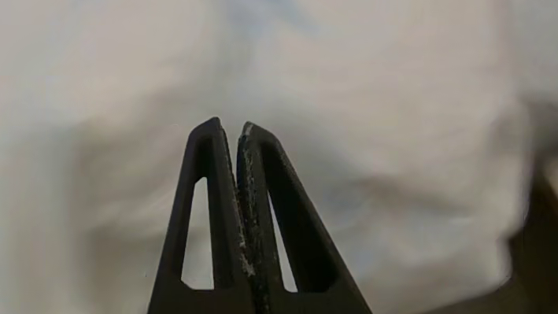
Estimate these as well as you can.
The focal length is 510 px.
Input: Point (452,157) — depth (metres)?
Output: Approximately 0.300 m.
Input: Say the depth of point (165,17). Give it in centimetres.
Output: Approximately 37.2 cm.
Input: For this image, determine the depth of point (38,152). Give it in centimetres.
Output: Approximately 32.6 cm.
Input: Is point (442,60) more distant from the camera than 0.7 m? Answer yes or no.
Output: No.
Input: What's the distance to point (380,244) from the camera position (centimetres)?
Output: Approximately 31.8 cm.
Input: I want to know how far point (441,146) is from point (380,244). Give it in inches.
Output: Approximately 2.7 in.
